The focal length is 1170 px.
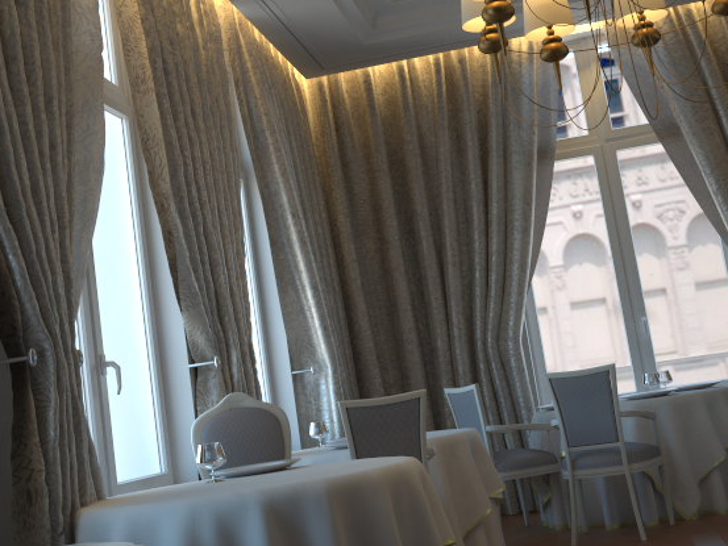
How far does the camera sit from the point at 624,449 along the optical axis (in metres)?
7.55

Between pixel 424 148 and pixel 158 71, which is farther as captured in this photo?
pixel 424 148

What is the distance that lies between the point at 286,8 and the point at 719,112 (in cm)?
384

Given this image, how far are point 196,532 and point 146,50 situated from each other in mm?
3181

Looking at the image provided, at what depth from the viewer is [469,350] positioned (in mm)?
10211

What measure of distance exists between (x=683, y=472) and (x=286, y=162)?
11.9ft

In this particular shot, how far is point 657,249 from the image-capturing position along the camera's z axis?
16.6 metres

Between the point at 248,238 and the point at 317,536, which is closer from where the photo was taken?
the point at 317,536

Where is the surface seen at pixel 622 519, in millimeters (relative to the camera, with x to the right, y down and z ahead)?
(1794, 1707, 8294)

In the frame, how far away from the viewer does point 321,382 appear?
30.5ft

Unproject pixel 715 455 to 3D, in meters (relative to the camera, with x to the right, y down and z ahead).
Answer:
(2.42, 1.26, 8.21)

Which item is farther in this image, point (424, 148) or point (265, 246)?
point (424, 148)

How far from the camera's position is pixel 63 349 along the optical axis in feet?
15.6

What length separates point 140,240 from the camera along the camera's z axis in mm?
6925

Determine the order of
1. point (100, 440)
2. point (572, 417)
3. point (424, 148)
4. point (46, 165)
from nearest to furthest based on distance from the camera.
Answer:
point (46, 165) → point (100, 440) → point (572, 417) → point (424, 148)

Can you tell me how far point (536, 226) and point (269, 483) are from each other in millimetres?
6253

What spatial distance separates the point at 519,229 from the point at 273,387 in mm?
2519

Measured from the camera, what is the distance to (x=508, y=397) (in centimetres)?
993

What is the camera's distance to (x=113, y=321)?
277 inches

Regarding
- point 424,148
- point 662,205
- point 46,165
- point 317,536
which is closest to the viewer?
point 317,536

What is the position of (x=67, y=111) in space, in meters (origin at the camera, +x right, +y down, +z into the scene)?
(-1.39, -0.76, 5.40)

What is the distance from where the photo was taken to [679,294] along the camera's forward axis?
54.2ft

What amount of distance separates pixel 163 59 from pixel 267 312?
9.69 feet
